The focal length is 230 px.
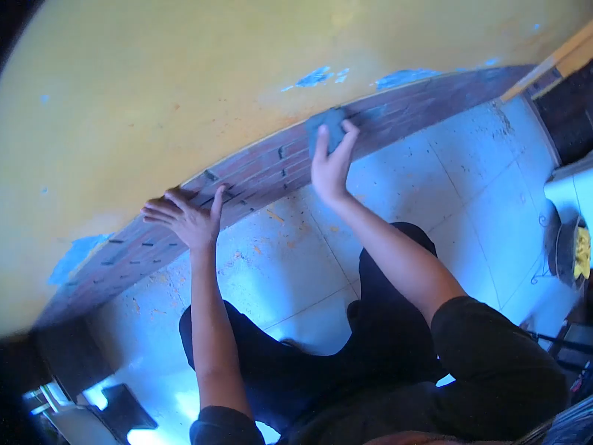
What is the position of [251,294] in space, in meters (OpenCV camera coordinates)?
(-0.164, 0.254, 0.771)

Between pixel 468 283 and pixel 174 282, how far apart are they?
1183 millimetres

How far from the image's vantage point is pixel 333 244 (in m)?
0.776

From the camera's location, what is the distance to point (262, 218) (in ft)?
2.592

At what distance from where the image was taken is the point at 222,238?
2.573 ft

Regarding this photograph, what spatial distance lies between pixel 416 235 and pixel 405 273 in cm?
13.5

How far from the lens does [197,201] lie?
41.8cm

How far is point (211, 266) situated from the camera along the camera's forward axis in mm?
437

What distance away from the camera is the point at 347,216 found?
0.402 m

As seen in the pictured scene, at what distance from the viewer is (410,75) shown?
324 millimetres

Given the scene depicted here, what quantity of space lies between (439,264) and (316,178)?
26.5 cm

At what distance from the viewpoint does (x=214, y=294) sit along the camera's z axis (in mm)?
416

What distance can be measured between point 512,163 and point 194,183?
4.639 ft

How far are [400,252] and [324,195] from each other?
6.57 inches

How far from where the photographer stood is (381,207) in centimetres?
78.6

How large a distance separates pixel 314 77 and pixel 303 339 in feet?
2.458

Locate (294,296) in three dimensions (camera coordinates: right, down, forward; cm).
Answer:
(-1.0, 25.8, 76.9)

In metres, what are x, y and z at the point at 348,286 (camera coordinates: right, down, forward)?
(0.178, 0.226, 0.764)
